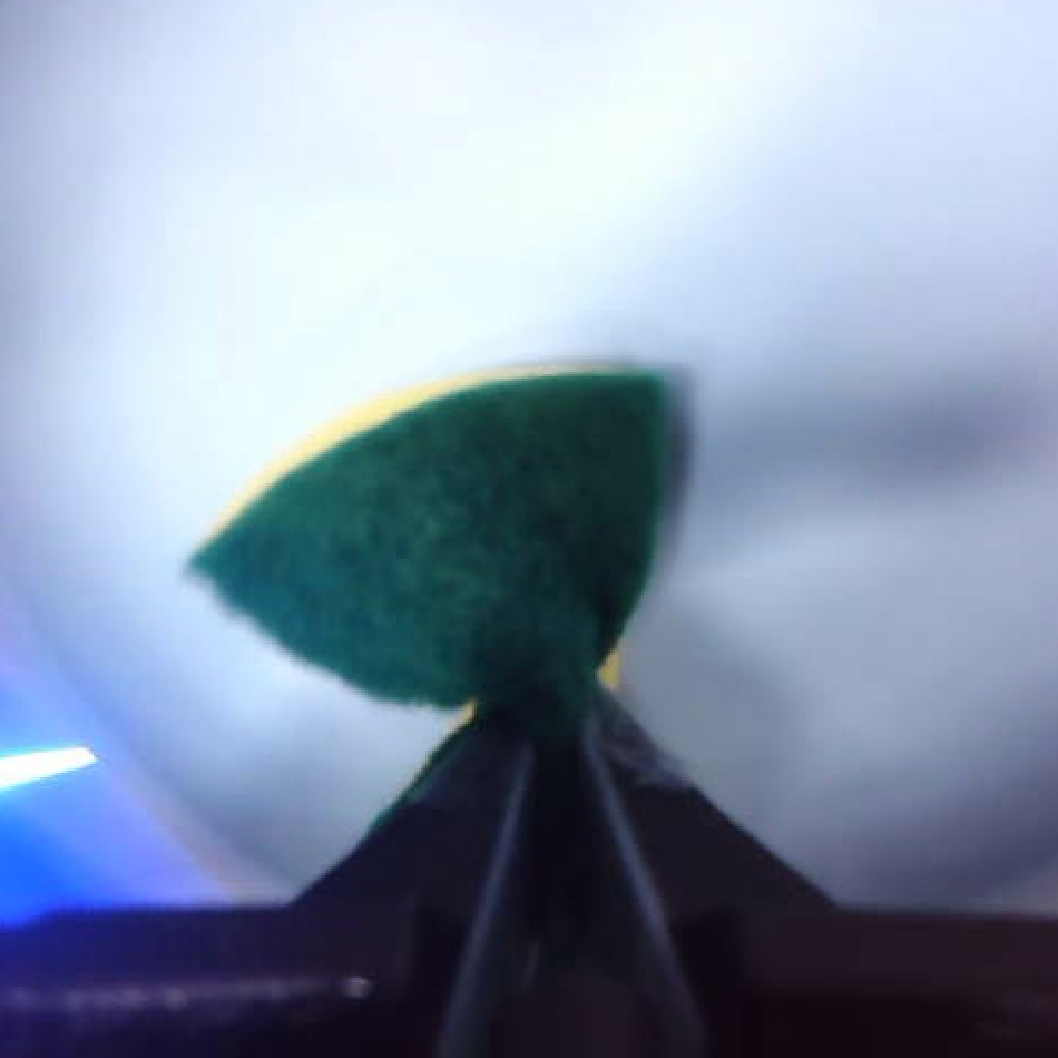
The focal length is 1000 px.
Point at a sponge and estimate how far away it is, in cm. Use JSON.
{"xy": [453, 555], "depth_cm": 13.5}
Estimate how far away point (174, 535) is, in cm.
19.5
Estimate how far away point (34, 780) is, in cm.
20.0
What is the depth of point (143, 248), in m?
0.183
